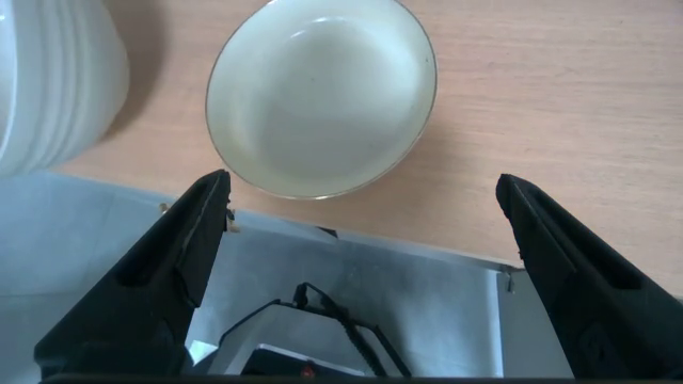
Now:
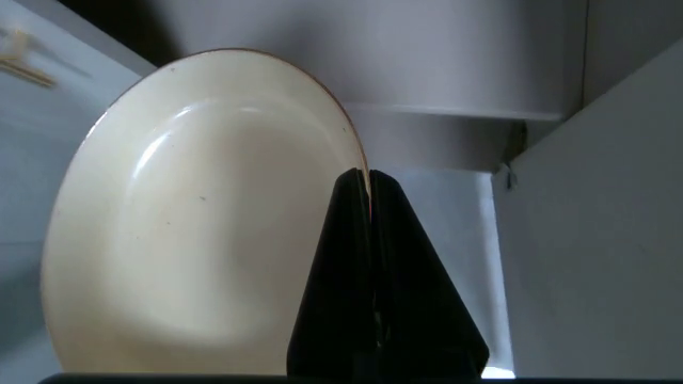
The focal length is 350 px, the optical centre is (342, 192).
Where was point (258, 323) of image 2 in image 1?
out of view
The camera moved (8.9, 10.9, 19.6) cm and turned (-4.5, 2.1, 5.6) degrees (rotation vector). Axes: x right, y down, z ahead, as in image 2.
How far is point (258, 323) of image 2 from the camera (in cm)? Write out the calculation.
Match in image 1: out of view, so can't triangulate
Estimated depth ~ 17.8 cm
